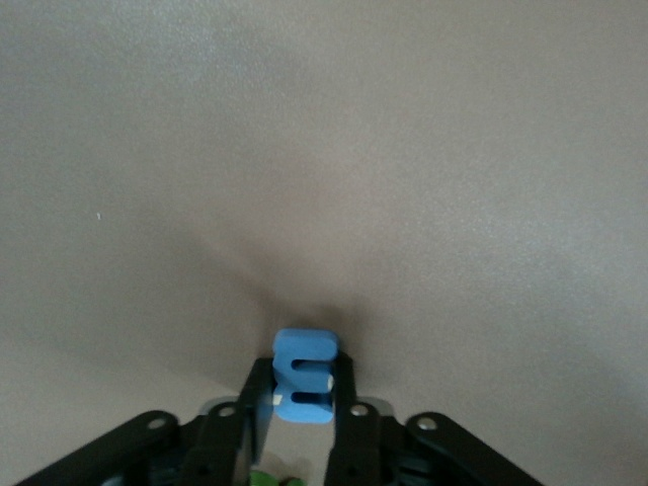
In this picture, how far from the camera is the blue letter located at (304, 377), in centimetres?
~14.5 centimetres
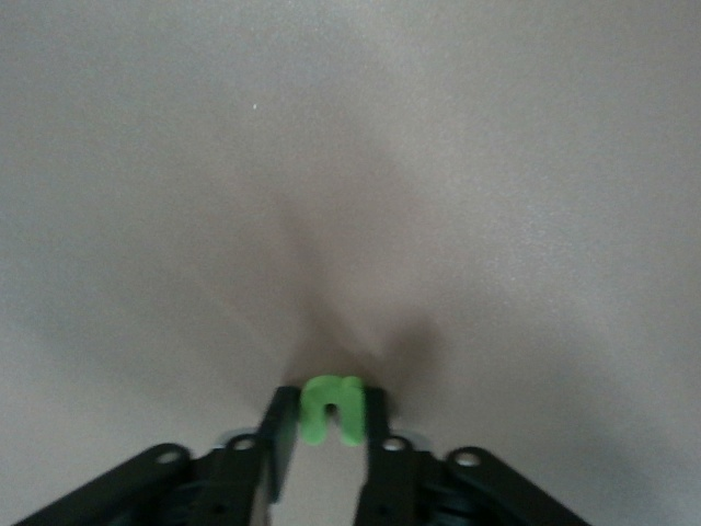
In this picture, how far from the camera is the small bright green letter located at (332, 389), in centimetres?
~14.5 centimetres
